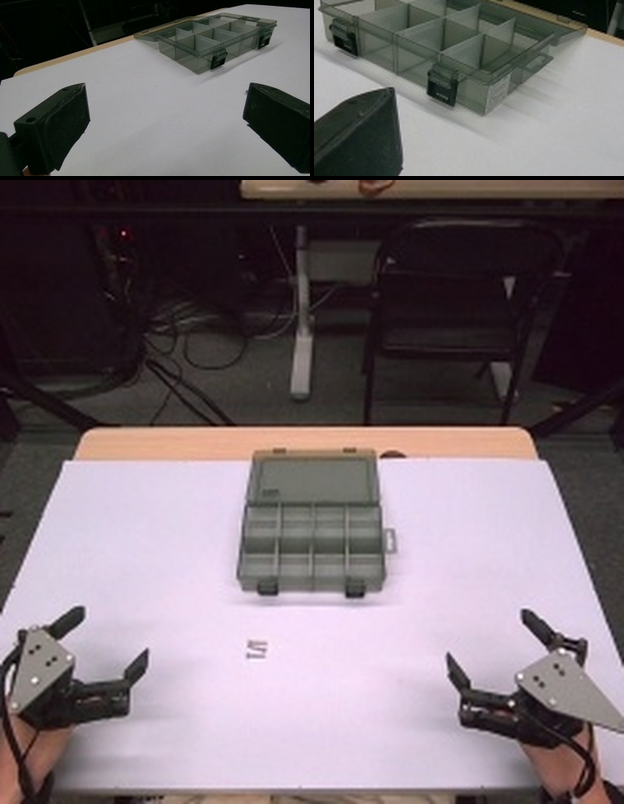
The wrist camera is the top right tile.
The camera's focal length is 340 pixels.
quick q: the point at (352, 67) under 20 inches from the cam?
yep
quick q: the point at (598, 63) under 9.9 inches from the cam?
nope
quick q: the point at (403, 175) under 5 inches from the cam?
nope
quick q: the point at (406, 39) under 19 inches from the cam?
yep
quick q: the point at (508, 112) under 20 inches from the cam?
yep
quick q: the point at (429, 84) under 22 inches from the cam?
yep
